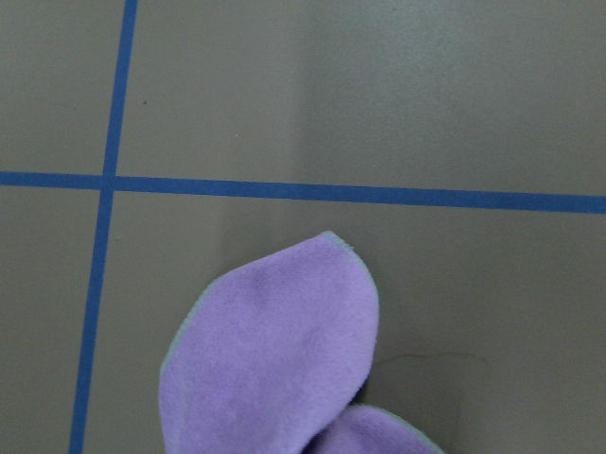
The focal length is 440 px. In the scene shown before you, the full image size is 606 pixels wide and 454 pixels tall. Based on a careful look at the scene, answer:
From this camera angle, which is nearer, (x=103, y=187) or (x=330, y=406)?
(x=330, y=406)

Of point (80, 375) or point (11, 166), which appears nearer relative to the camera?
point (80, 375)

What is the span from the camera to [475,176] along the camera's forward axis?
25.9 centimetres

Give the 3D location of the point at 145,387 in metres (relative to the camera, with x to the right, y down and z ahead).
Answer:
(-0.102, 0.104, 0.281)

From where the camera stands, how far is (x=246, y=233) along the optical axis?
0.919ft

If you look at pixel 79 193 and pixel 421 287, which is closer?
pixel 421 287

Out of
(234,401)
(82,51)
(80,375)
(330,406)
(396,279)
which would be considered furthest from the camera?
(82,51)

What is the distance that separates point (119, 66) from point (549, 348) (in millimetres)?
327

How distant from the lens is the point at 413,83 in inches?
10.64

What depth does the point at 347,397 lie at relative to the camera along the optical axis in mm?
212

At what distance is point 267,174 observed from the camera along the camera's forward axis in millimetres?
281

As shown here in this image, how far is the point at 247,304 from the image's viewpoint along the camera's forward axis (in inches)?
10.24

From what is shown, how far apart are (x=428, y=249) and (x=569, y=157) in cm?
9.5

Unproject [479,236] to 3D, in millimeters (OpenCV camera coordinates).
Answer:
(102, 7, 255)

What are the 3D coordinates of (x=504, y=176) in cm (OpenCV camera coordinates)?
(11.7, -2.9, 25.6)

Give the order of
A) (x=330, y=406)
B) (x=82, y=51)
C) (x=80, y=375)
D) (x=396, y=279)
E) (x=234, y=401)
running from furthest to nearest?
(x=82, y=51) → (x=80, y=375) → (x=396, y=279) → (x=234, y=401) → (x=330, y=406)

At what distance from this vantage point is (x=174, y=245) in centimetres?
28.7

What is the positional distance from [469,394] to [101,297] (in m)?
0.237

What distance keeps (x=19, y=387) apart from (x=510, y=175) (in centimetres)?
34.6

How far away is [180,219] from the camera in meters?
0.288

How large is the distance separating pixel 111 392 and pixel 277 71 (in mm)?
236

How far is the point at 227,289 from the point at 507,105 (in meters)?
0.200

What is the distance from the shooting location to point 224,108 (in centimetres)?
29.0
